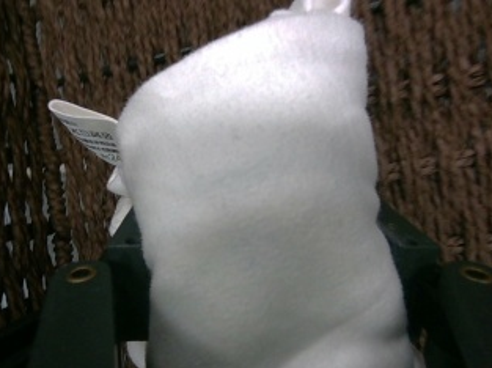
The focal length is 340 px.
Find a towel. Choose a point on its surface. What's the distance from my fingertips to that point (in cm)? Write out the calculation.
Where the fingertips would meet: pixel (256, 211), depth ~ 11.4 cm
Towel: pixel (246, 173), depth ~ 5.8 cm
Forward = object depth - fingertip depth = 5.8 - 11.4 = -5.6 cm
Right of the fingertips ~ -0.6 cm
Down from the fingertips ~ -1.0 cm
Total distance = sqrt(forward**2 + right**2 + down**2) = sqrt((-5.6)**2 + (-0.6)**2 + (-1.0)**2) = 5.7 cm
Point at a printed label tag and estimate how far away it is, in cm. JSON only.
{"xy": [91, 126], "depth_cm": 9.6}
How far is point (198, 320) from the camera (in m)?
0.063
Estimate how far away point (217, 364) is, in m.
0.063
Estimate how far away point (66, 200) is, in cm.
12.9
